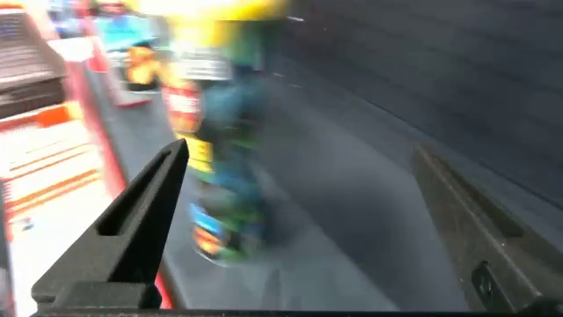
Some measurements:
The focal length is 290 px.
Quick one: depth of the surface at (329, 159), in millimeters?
Around 387 mm.
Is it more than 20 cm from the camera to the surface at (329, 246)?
yep
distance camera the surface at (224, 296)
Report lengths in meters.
Close to 0.238 m.
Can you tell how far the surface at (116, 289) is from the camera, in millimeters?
The camera is 61 mm from the surface at (116, 289).
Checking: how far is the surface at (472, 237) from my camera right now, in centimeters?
8.3 cm or so.
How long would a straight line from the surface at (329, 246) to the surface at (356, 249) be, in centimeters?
Roughly 2.6 cm in a straight line.
